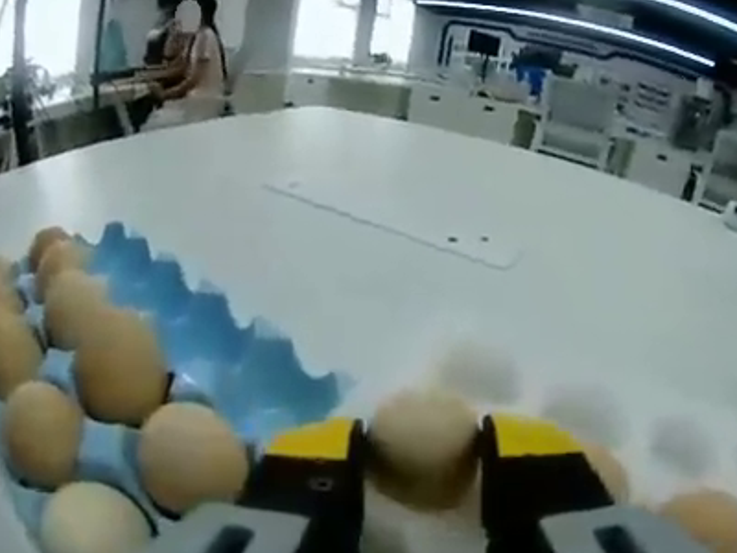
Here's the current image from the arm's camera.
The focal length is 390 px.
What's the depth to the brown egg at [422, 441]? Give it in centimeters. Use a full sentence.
The distance from the camera to the brown egg at [422, 441] is 10.4 centimeters.
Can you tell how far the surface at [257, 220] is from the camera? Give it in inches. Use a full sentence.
In camera coordinates, the surface at [257, 220] has a depth of 13.7 inches.
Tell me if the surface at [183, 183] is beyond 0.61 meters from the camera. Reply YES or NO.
NO.
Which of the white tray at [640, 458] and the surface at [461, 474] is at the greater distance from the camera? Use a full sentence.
Of the white tray at [640, 458] and the surface at [461, 474], the more distant from the viewpoint is the white tray at [640, 458].
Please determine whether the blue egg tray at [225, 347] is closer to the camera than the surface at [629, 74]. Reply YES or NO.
YES.
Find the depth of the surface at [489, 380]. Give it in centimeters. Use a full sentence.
The surface at [489, 380] has a depth from the camera of 19.7 centimeters.
